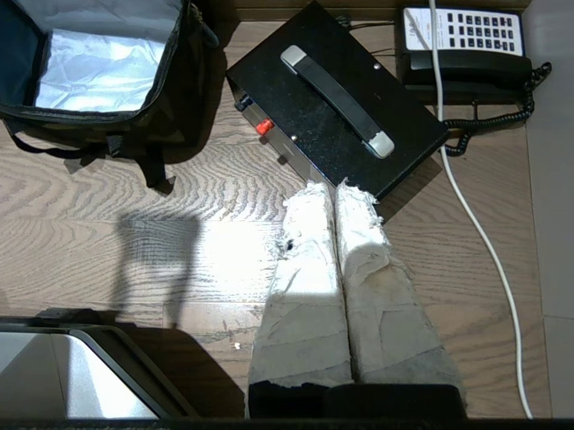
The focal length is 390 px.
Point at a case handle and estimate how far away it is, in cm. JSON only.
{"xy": [300, 63], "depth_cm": 53.1}
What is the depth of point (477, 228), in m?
0.650
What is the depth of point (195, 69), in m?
0.608
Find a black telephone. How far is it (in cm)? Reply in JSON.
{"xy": [484, 63], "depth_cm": 61.5}
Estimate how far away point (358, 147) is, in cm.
51.8
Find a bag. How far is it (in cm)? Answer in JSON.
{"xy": [83, 69], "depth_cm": 69.6}
